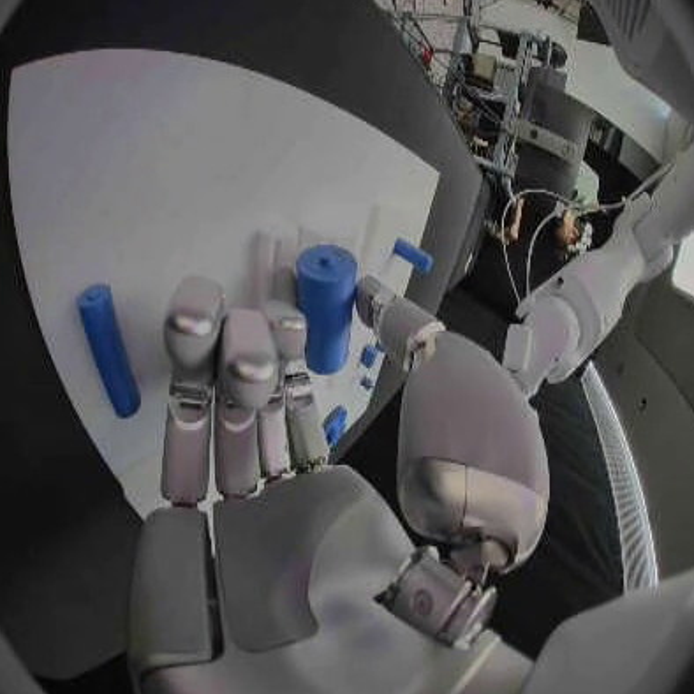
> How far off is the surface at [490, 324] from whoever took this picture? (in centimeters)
238.5 centimeters
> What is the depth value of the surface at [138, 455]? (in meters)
0.108 meters
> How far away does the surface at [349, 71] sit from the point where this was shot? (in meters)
0.110 meters
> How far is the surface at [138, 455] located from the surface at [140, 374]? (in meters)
0.051 meters
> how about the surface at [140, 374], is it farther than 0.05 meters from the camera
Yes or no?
Yes
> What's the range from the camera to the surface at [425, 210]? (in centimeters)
29.2 centimeters
